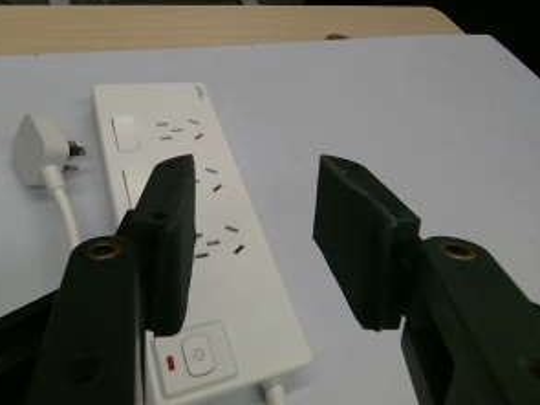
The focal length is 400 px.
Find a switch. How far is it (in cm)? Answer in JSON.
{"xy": [198, 352], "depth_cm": 19.3}
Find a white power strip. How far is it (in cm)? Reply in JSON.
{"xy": [238, 345], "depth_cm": 20.2}
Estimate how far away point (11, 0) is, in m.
1.256
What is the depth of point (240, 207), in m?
0.251
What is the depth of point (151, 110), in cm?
28.1
